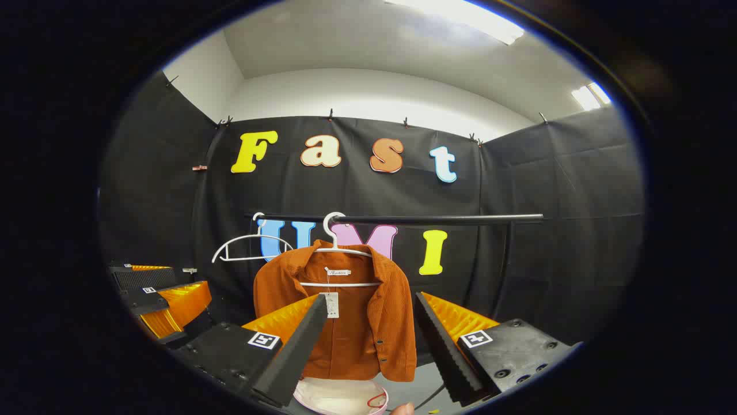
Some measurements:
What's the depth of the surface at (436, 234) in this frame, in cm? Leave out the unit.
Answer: 103.1
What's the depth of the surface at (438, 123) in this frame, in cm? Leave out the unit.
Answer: 140.0
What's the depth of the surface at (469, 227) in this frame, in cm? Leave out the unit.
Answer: 107.5
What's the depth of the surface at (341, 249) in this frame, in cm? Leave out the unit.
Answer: 40.2
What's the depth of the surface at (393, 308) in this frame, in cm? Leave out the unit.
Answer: 39.3
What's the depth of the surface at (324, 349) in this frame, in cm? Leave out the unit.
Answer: 36.8
